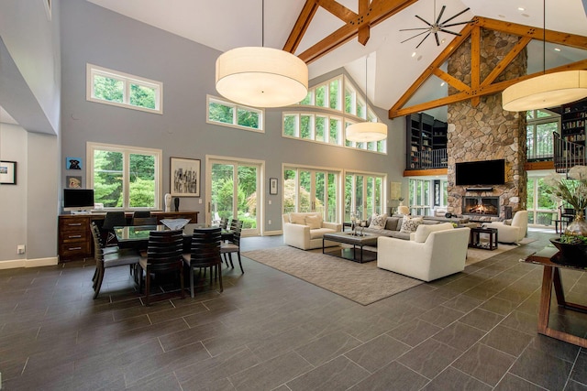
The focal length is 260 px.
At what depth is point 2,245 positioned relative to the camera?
4410mm

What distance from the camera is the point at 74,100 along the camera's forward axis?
17.7 feet

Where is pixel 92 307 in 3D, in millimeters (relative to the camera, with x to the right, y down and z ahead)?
(-2291, 1274, 2971)

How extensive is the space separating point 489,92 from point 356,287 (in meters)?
9.53

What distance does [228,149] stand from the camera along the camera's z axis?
296 inches

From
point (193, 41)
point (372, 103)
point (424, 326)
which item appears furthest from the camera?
point (372, 103)

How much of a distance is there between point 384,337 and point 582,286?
3.59 meters

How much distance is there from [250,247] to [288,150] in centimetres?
381

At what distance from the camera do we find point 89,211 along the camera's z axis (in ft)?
17.5

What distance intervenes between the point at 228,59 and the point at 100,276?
3.06 m

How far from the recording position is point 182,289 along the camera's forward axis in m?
3.23

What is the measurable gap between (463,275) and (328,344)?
3215 millimetres

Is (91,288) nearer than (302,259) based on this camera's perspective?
Yes

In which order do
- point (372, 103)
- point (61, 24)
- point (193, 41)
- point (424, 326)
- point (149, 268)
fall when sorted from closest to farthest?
point (424, 326) < point (149, 268) < point (61, 24) < point (193, 41) < point (372, 103)

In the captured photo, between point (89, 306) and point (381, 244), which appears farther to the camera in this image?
point (381, 244)

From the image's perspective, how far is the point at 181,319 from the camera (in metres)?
2.71

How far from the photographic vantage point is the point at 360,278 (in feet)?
13.1

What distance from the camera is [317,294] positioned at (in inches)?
135

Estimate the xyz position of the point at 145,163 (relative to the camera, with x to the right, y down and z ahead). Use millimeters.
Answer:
(-3591, -778, 6328)

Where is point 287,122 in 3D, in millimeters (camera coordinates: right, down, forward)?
(-206, -2532, 9008)

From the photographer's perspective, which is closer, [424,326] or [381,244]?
[424,326]

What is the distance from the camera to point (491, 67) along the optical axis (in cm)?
936

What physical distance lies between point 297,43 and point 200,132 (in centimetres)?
357
